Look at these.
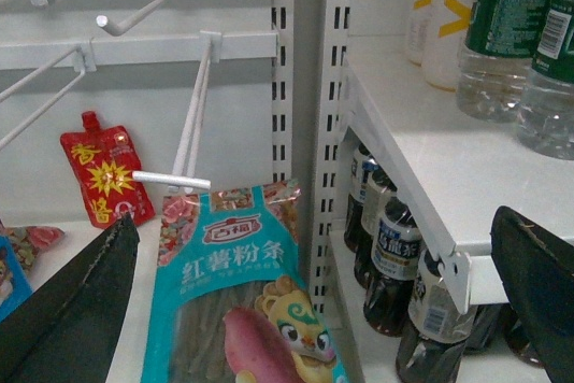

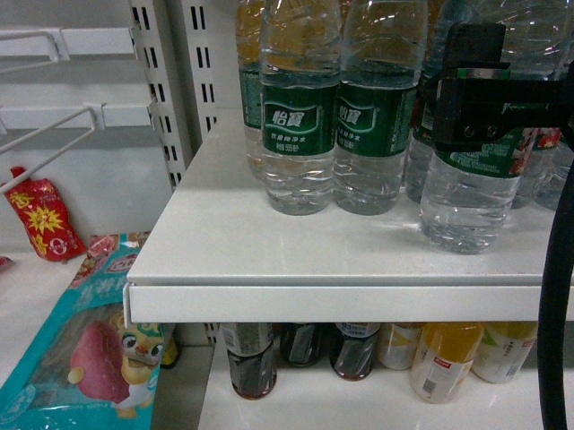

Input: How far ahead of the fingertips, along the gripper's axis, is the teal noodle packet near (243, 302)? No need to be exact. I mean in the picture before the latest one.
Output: 22 cm.
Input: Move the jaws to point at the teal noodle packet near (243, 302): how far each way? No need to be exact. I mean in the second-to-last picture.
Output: 4 cm left and 30 cm down.
